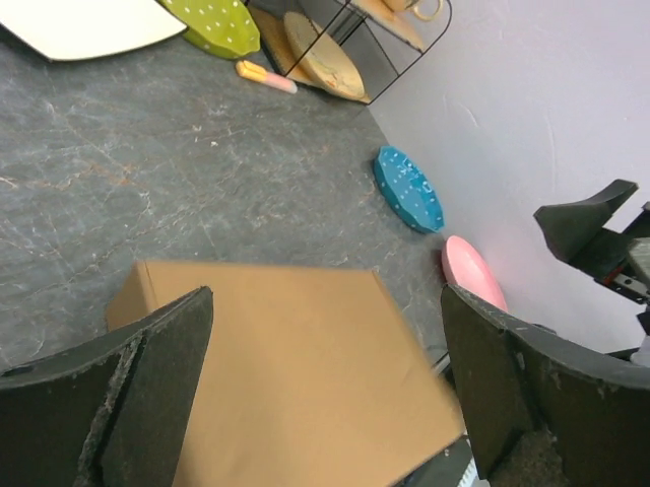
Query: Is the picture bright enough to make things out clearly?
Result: Yes, the scene is evenly lit and most things look reasonably clear.
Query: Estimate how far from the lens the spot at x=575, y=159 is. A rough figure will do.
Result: 72 centimetres
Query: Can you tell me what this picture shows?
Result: It is a view from a gripper with dark fingers around a plain tan box, with colorful dishes, a small rack and a pale wall beyond.
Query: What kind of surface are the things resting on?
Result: They are on a gray surface with a veined, stone-like pattern.
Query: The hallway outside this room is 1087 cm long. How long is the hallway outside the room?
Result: The hallway is 1087 cm long.
